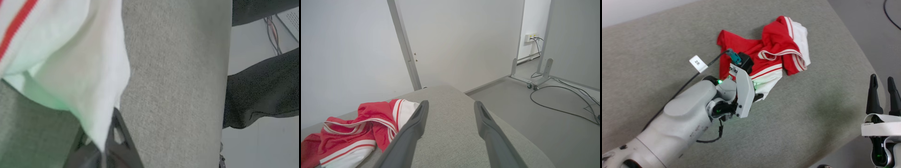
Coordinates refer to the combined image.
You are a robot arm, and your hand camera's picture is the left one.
- Which of the surface at [172, 153] and the surface at [194, 99] is the camera farther from?
[a] the surface at [172, 153] [b] the surface at [194, 99]
- [b] the surface at [194, 99]
- Would the surface at [150, 116] be farther from the viewpoint than the surface at [30, 150]?
[a] Yes [b] No
- [a] Yes
- What margin of depth does the surface at [171, 106] have over the surface at [18, 125]?
[a] 2cm [b] 5cm [c] 8cm [d] 3cm
- [c] 8cm
- Let me know the depth of the surface at [34, 86].
[a] 64cm [b] 9cm [c] 18cm [d] 34cm
- [b] 9cm
